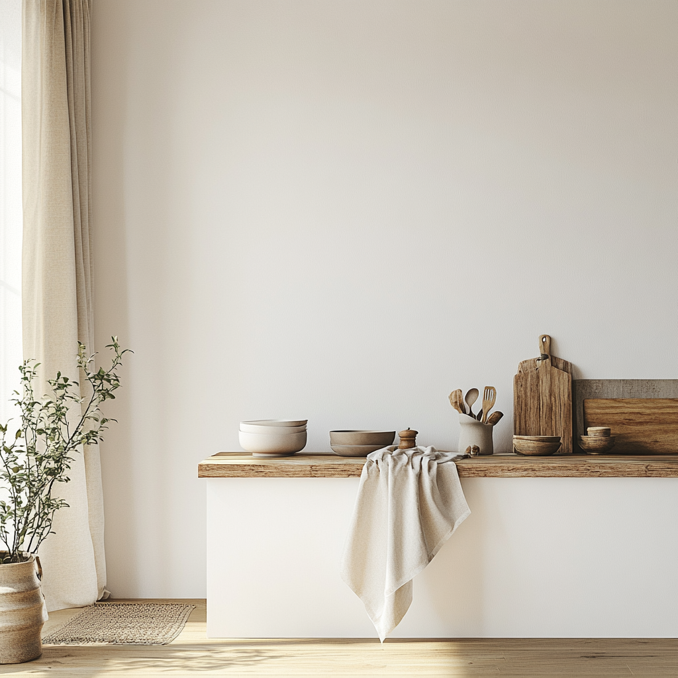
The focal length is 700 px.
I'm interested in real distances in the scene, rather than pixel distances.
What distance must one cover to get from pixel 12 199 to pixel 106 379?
98 cm

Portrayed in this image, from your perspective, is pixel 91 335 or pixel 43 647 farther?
pixel 91 335

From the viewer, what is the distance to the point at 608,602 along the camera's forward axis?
8.80ft

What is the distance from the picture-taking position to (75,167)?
124 inches

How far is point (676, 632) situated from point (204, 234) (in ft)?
8.50

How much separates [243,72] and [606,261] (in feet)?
6.35

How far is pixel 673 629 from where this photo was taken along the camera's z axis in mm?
2672

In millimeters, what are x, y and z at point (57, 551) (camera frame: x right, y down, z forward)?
(-1188, 900, 2971)

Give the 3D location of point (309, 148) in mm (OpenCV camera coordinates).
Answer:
(-140, -905, 3342)

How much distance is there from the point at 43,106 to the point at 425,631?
105 inches

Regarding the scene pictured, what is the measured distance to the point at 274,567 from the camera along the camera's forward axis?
2.71m

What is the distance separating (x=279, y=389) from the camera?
330 centimetres

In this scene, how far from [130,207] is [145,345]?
2.16 feet

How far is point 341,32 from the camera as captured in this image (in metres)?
3.36

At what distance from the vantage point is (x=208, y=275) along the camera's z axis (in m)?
3.32

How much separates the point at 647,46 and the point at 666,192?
0.70 meters

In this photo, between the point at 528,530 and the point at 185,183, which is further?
the point at 185,183

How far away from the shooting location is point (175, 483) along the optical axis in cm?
329

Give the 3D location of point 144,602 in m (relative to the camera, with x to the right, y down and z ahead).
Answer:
(-0.88, 1.19, 3.17)

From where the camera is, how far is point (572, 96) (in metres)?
3.33

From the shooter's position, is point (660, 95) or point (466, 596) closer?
point (466, 596)
